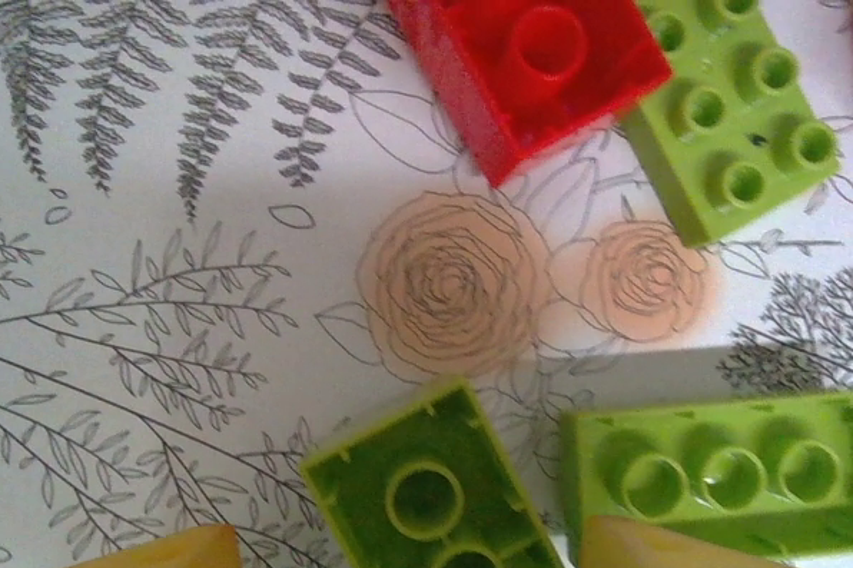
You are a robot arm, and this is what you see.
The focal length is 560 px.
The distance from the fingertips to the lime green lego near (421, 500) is 0.9 cm.
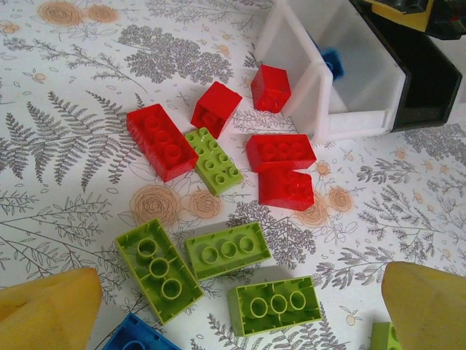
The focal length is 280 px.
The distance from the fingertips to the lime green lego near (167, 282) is 11.3 cm.
